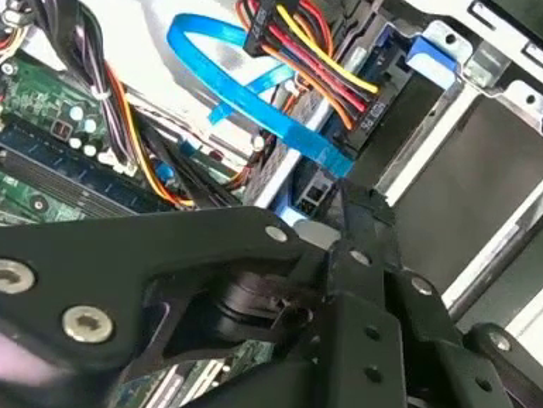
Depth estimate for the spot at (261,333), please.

0.114 m

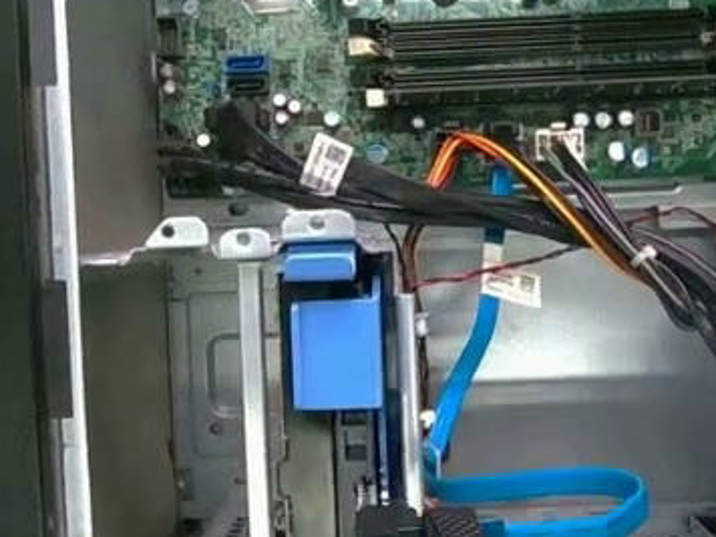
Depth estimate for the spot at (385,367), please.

0.200 m

